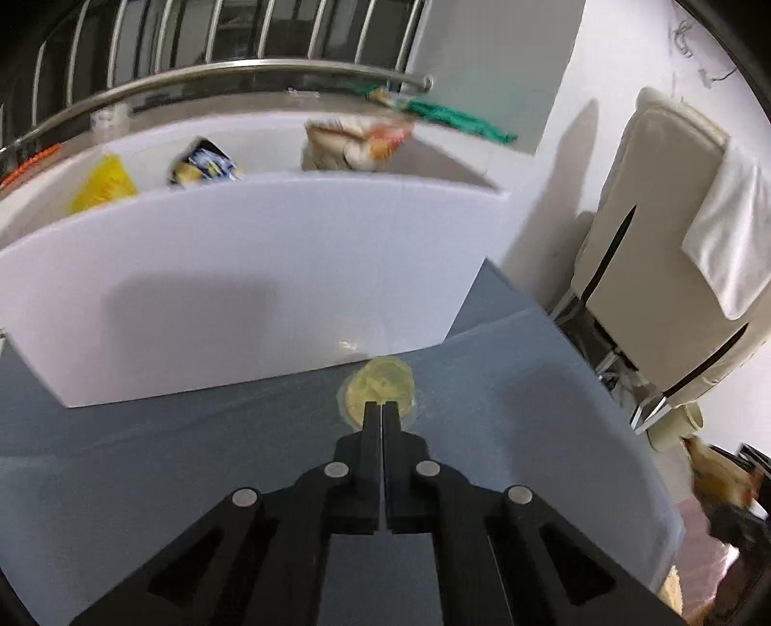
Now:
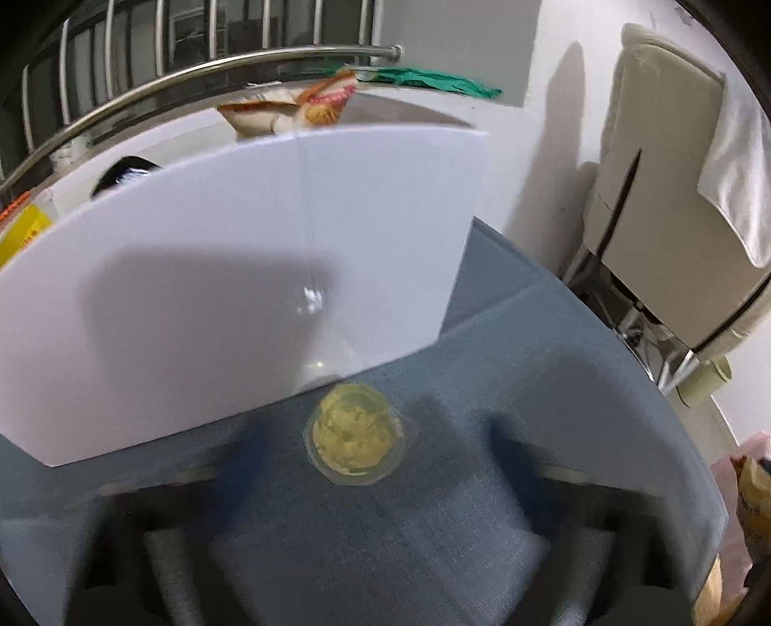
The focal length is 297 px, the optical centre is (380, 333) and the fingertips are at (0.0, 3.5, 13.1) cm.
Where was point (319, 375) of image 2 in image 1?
[353, 353]
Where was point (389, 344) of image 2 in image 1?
[409, 338]
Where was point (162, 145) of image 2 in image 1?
[223, 135]
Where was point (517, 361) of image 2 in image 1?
[507, 365]
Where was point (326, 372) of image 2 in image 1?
[359, 352]
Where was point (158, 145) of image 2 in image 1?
[219, 134]
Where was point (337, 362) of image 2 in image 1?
[369, 345]
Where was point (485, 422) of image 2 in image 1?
[479, 405]
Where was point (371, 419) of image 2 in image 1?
[394, 388]
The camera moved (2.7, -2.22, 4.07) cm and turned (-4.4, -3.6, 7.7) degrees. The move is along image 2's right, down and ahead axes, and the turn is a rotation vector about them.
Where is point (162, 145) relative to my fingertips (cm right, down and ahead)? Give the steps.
In image 1: (223, 135)
Lens distortion: too large to triangulate
Depth by eye ≈ 15.7 cm
Right of the camera ≈ -18.2 cm
Down from the camera ≈ -15.6 cm
Offset = (right, down, depth) - fingertips = (-18.2, -15.6, 15.7) - (0.0, 3.5, 13.1) = (-18.2, -19.1, 2.6) cm
Is that point where the fingertips would close? no
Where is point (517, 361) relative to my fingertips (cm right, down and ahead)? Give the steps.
In image 1: (507, 365)
Lens distortion: small
With the camera's turn undone = (507, 365) rotated by (4.4, 3.6, -7.7) degrees = (531, 324)
Shift in y = 324 - 361 = -37 px
Pixels from centre = 324 - 333 = -9 px
Depth = (focal length × move down - pixels from centre × move ahead) / shift = (297 × (-2.22) - (-9) × 4.07) / (-37) = (-659.34 - (-36.63)) / (-37) = -622.71 / (-37) = 16.8 cm
Right of the camera ≈ 8.4 cm
Down from the camera ≈ 1.7 cm
Offset = (right, down, depth) - fingertips = (8.4, 1.7, 16.8) - (0.0, 3.5, 13.1) = (8.4, -1.8, 3.7) cm
Is that point where the fingertips would close? no
